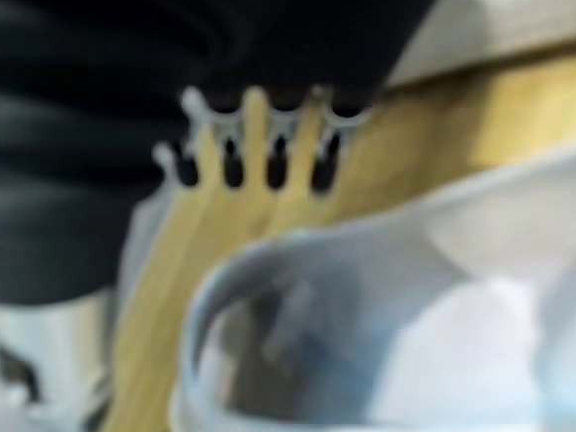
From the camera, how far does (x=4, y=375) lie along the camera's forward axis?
0.081 m

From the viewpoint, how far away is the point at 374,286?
0.186 metres

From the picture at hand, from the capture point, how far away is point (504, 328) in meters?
0.153

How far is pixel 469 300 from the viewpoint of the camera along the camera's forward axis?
0.543 feet

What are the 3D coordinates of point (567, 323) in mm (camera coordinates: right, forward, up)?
(121, 142, -47)

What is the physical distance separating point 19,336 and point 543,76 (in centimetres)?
28.2

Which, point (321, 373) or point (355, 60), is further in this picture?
point (321, 373)

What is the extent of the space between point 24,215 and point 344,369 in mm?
176

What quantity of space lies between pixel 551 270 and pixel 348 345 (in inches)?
4.20

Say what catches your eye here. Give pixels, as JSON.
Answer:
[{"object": "pale slipper", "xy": [386, 327]}]

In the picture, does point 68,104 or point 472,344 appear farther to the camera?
point 472,344

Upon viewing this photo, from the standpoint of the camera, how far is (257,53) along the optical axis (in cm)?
6.9

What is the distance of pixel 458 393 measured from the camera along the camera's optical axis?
0.494 feet

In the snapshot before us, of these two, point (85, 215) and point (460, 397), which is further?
point (460, 397)

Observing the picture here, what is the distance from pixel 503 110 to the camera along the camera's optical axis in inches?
8.22

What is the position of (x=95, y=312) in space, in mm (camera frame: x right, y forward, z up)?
(-54, 82, -27)

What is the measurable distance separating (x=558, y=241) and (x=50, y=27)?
19.5 centimetres

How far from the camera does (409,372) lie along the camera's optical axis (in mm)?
170
